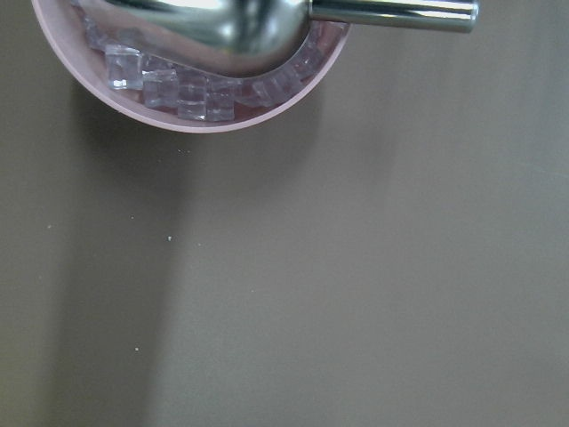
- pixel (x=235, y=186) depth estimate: 35.0 centimetres
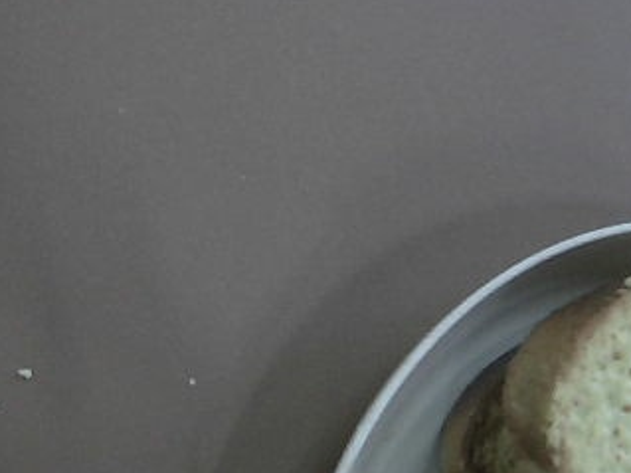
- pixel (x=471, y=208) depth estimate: 19.5 centimetres
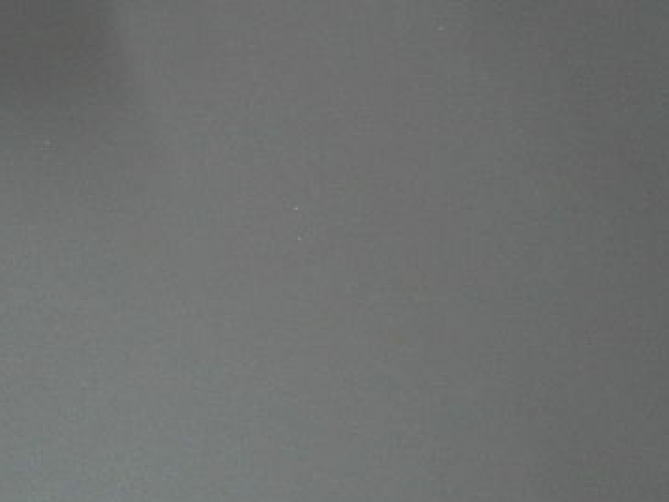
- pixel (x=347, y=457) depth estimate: 34.5 centimetres
